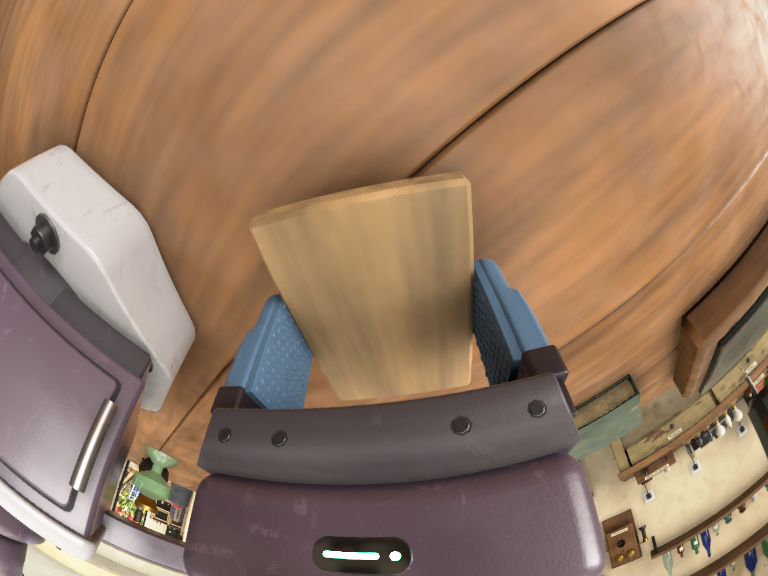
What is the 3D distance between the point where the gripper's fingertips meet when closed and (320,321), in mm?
29

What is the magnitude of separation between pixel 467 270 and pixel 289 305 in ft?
0.24

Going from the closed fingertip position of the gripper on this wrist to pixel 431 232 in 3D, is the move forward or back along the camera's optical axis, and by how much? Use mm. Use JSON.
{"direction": "back", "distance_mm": 33}

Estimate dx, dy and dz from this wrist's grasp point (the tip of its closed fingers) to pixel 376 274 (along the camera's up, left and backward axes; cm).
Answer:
(1.5, 0.2, 2.3)

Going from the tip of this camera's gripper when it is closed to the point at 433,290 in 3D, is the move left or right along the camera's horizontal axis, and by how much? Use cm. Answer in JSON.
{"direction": "right", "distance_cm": 2.0}

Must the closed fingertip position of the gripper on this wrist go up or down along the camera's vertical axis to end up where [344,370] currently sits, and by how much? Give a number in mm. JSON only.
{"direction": "down", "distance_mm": 33}

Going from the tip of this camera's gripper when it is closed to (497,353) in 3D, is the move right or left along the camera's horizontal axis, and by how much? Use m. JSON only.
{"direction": "right", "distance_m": 0.038}

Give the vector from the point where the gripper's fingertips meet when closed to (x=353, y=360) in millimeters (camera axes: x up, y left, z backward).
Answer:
(-26, 15, -9)

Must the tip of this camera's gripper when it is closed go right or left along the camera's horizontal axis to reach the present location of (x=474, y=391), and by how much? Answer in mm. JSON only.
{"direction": "right", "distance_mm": 21}

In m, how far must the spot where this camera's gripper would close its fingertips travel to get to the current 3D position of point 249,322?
0.10

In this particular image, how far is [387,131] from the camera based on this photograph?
0.11 m

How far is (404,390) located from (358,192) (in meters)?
0.11

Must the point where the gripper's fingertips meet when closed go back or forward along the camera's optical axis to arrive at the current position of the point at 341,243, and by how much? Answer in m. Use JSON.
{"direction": "back", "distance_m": 0.031}

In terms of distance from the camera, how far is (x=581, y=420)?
262 millimetres

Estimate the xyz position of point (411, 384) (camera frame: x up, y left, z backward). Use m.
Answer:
(-0.054, -0.015, -0.154)

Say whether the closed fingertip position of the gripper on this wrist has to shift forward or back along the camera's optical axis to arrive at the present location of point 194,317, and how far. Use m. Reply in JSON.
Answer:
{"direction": "forward", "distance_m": 0.044}

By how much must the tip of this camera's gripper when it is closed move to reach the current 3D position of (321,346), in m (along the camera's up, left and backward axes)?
(-0.018, 0.029, -0.003)

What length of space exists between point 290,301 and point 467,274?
7.3cm

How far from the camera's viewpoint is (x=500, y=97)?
99 mm

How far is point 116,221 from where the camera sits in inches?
4.21
